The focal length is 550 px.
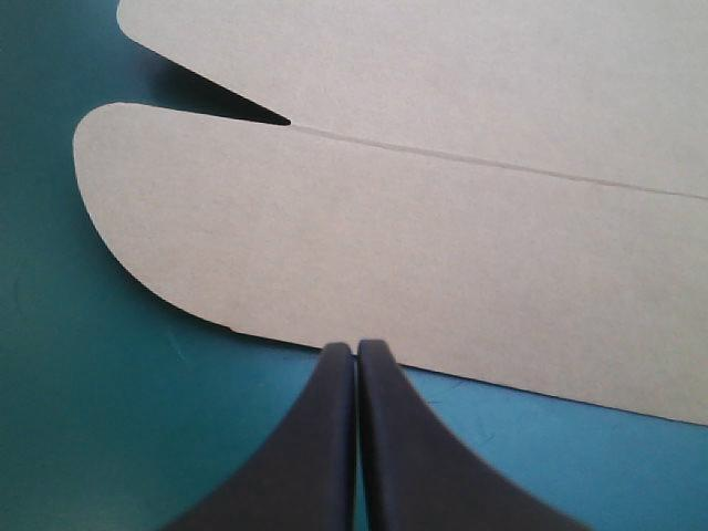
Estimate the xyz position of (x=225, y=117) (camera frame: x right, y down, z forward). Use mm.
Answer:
(-62, -60, 274)

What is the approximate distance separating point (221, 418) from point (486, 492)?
17.2cm

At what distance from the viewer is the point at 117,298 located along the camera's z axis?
0.23 meters

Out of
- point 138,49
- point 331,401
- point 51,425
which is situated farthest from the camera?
point 138,49

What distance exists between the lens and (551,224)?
10.07 inches

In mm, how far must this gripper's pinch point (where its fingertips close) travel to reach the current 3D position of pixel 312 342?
112

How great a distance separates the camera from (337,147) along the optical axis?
10.57 inches

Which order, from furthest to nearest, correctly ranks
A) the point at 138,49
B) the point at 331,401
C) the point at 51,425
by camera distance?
the point at 138,49 → the point at 51,425 → the point at 331,401

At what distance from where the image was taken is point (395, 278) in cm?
24.3

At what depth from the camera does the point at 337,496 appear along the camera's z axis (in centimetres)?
6.5

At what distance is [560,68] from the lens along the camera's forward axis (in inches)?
11.50

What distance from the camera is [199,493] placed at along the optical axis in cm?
20.7

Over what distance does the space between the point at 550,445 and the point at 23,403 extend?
20.8 centimetres

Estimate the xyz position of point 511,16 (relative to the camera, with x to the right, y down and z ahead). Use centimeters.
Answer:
(9.0, -12.3, 30.5)

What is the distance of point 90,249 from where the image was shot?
24.4 centimetres

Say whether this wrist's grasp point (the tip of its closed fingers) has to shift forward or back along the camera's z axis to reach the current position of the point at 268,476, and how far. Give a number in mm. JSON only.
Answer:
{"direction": "back", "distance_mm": 50}

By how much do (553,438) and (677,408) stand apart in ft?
0.18

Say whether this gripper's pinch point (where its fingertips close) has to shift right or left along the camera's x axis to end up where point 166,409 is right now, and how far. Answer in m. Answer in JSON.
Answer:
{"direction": "left", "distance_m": 0.074}

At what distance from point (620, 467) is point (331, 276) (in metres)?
0.14

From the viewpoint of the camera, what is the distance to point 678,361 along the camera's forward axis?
0.23 meters

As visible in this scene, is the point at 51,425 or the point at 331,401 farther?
the point at 51,425

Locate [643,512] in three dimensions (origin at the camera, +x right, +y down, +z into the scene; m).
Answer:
(0.111, 0.104, 0.209)

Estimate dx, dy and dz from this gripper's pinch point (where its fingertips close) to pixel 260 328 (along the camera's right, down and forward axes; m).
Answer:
(-0.039, 0.007, 0.112)

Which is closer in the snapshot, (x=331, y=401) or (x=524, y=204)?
(x=331, y=401)

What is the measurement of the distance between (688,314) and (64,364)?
0.26 m

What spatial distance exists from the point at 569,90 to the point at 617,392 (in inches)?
6.01
